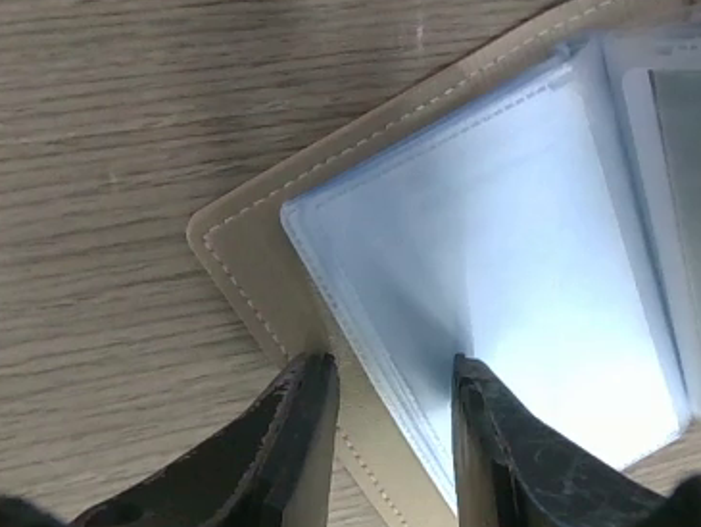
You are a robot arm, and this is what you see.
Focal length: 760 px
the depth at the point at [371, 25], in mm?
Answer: Somewhere near 131 mm.
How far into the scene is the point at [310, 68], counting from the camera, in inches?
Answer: Close to 5.2 in.
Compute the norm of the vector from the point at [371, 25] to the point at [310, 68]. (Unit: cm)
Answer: About 1.3 cm.
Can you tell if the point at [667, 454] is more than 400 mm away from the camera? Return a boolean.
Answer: False
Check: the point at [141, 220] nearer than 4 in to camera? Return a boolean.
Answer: False
